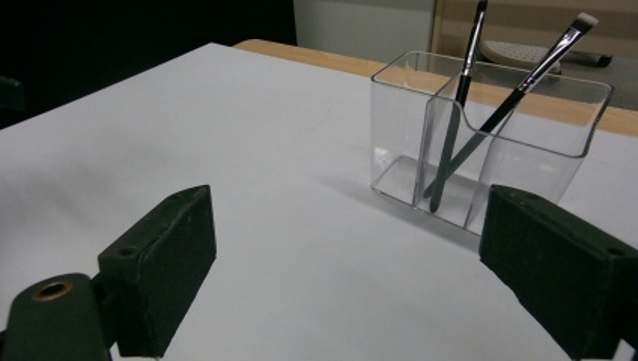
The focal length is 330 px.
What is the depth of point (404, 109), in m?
0.214
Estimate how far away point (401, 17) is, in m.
1.413
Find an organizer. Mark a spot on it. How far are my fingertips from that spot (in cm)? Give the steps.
Where the fingertips would meet: pixel (344, 199), depth ~ 11.2 cm
Organizer: pixel (528, 155), depth ~ 17.8 cm
Ahead = object depth - fingertip depth = 17.8 - 11.2 = 6.6 cm
Right of the fingertips ~ 10.7 cm
Down from the fingertips ~ -2.0 cm
Distance = sqrt(ahead**2 + right**2 + down**2) = sqrt(6.6**2 + 10.7**2 + (-2.0)**2) = 12.7 cm
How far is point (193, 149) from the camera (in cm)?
35.8
